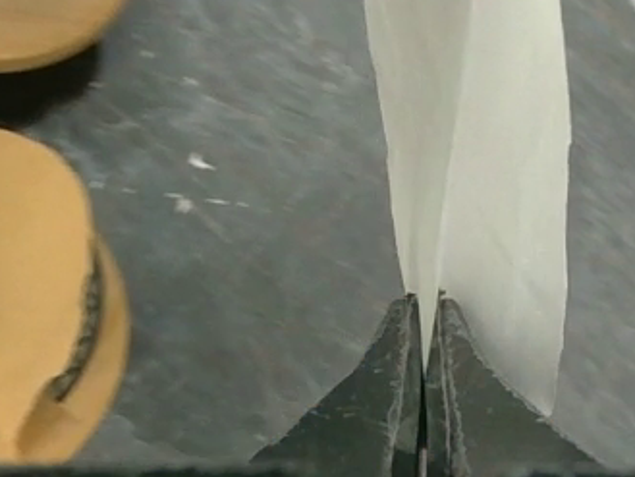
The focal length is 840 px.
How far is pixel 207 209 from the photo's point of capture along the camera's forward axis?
44.0 centimetres

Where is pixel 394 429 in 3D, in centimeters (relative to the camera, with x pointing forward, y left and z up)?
(8.9, -0.8, -2.0)

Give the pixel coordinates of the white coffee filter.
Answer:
[479, 84]

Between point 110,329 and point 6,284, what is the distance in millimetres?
52

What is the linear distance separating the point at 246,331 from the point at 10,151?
0.695 feet

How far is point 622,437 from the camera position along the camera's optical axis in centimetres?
47.9

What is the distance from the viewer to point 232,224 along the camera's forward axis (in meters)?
0.44

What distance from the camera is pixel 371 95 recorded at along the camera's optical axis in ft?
1.61

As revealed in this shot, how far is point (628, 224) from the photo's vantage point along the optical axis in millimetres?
526

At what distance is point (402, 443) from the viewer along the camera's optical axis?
0.09 metres

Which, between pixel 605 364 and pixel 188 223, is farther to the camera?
pixel 605 364

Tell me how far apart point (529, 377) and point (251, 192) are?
0.34 meters

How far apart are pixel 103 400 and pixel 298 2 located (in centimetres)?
28.4

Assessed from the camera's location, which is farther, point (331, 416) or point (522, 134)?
point (522, 134)

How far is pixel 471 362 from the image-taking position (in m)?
0.11

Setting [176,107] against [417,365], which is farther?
[176,107]

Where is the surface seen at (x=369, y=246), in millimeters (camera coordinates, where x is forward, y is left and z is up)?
(462, -30, -4)

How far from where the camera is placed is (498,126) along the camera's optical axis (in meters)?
0.12
